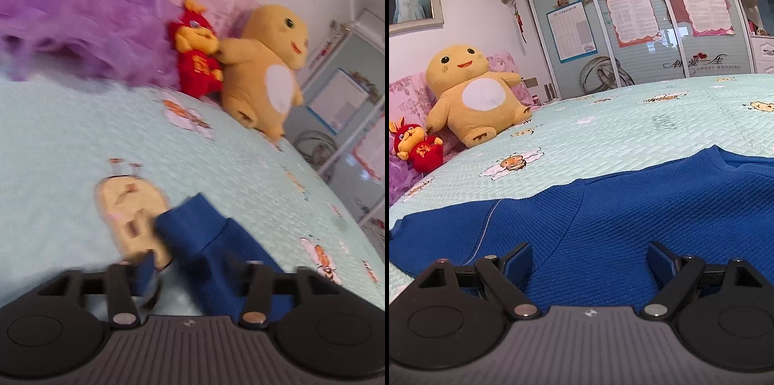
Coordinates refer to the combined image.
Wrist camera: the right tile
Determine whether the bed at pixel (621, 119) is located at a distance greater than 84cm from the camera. no
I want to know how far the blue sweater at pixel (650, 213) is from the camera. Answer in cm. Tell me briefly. That's 16.7cm.
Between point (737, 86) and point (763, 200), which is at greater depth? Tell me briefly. Point (737, 86) is the farther one.
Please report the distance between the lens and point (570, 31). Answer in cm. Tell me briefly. It's roughly 180.2cm from the lens.
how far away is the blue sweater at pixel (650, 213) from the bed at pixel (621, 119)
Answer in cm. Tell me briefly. Looks like 37.8cm.
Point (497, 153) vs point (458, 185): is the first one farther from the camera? yes
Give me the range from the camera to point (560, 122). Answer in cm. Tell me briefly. Roughly 67.6cm.
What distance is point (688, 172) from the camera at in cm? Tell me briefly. Maybe 19.9cm.
